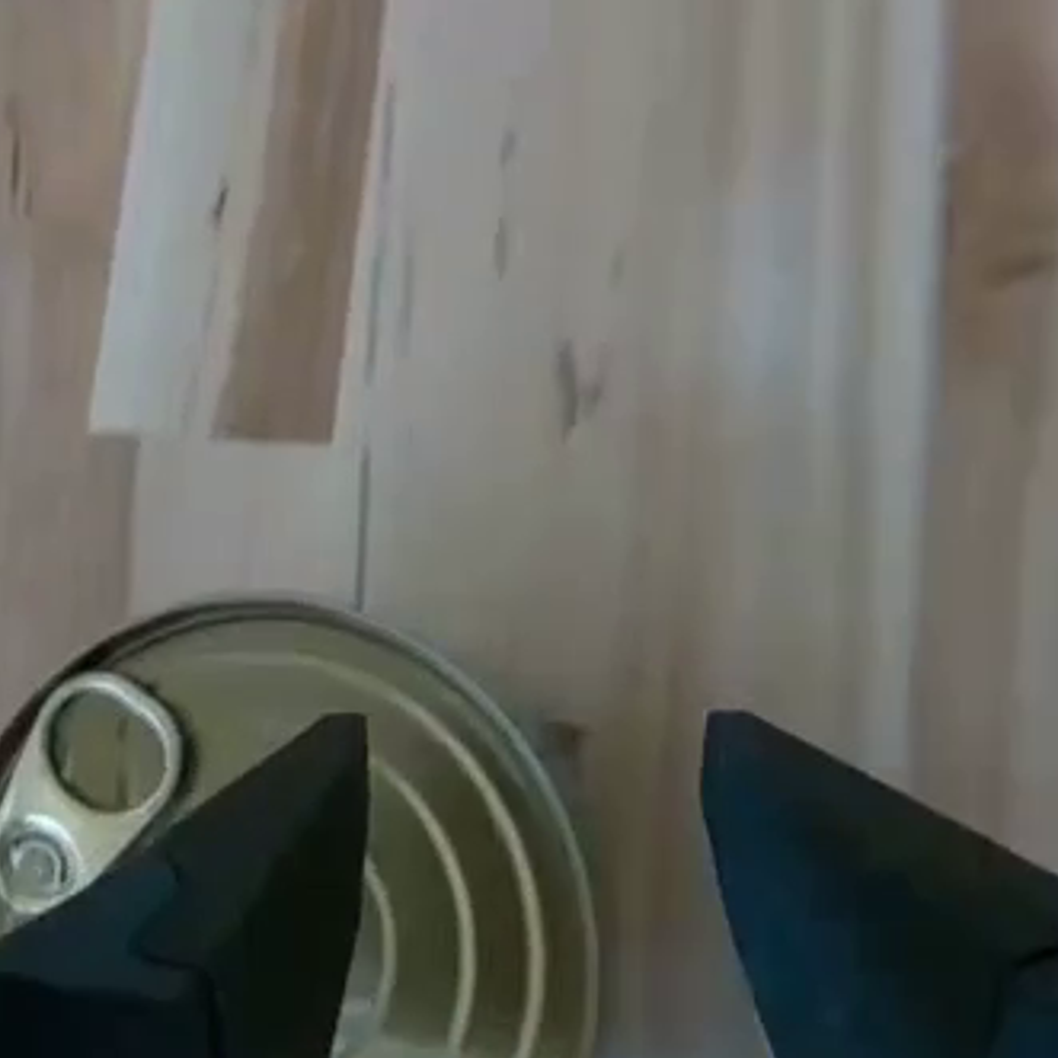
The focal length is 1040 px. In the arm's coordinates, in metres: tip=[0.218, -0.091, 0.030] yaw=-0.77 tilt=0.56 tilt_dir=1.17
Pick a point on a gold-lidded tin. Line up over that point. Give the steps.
Gold-lidded tin: pixel (442, 858)
Where the gripper would land: (589, 763)
Offset right in the picture ≈ -0.016 m
Offset up in the picture ≈ -0.012 m
Picture right, in the arm's axes = (cos(yaw), sin(yaw)) = (cos(-0.77), sin(-0.77)) = (0.718, -0.696)
Picture up, in the arm's axes = (-sin(yaw), cos(yaw)) = (0.696, 0.718)
Move = offset right · picture right + offset up · picture up = -0.016 · (0.718, -0.696) + (-0.012) · (0.696, 0.718) = (-0.020, 0.003) m
New position = tip + move = (0.218, -0.091) + (-0.020, 0.003) = (0.198, -0.088) m
Distance to move = √((-0.020)² + 0.003²) = 0.02022 m
Lined up already (within 0.02 m)? 0.02022 ≥ 0.02, so no
